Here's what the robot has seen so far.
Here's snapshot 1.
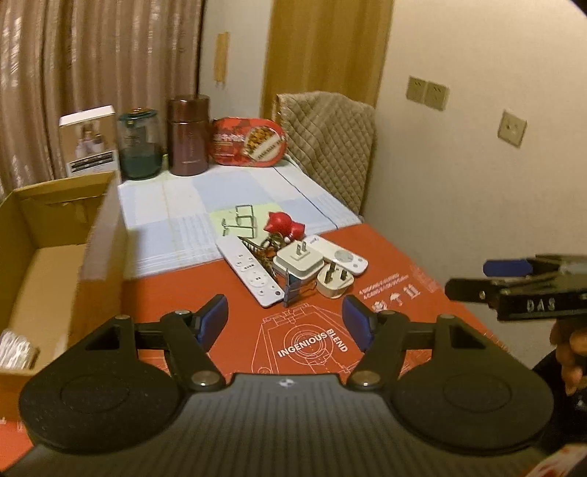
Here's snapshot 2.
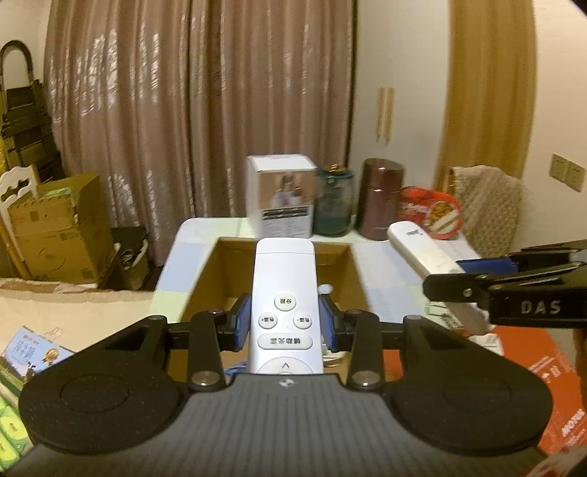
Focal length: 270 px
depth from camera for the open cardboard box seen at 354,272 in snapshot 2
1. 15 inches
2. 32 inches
1
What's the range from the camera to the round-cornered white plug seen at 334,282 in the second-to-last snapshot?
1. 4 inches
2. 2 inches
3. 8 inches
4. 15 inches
4
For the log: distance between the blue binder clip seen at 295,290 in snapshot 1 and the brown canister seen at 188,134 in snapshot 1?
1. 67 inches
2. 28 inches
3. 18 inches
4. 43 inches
3
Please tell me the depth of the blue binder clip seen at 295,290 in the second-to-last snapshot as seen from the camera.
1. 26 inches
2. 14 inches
2
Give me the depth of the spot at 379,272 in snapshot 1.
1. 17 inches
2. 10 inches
1
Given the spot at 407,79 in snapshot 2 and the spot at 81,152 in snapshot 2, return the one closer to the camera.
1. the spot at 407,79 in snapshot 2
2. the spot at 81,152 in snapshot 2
1
